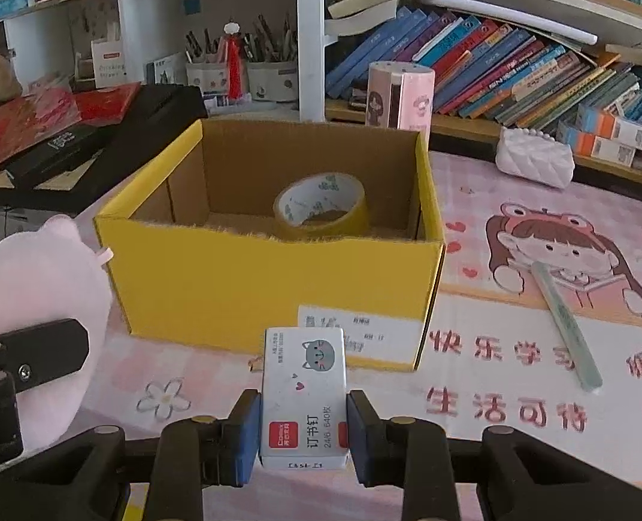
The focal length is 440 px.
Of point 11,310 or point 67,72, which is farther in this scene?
point 67,72

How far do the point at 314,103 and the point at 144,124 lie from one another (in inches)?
11.42

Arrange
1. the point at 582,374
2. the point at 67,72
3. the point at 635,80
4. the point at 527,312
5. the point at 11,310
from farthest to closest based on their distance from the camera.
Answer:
the point at 67,72 → the point at 635,80 → the point at 527,312 → the point at 582,374 → the point at 11,310

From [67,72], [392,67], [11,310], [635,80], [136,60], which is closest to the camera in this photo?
[11,310]

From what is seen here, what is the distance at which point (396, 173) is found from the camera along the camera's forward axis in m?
0.459

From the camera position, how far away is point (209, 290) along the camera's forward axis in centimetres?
30.8

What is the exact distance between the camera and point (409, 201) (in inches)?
18.52

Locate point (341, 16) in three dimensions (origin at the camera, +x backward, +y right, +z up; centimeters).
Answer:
(-67.4, 3.9, 41.3)

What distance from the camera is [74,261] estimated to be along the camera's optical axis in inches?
5.76

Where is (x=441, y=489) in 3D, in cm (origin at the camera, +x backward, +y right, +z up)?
(-6.5, 2.0, -3.7)

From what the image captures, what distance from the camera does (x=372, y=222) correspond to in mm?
499

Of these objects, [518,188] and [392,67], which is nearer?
[392,67]

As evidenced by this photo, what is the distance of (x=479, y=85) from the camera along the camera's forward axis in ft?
2.338

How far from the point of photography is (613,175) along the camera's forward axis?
2.159 ft

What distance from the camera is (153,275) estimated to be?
0.307 metres

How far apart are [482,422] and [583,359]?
4.81 inches

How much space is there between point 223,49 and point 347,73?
0.300m

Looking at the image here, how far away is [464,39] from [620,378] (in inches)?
23.53

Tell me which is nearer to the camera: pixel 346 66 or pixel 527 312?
pixel 527 312

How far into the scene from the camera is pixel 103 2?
97.2cm

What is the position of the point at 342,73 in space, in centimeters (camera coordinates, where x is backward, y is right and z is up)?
(-76.2, 4.1, 34.1)

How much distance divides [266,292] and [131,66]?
31.02 inches

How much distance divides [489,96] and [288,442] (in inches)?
29.80
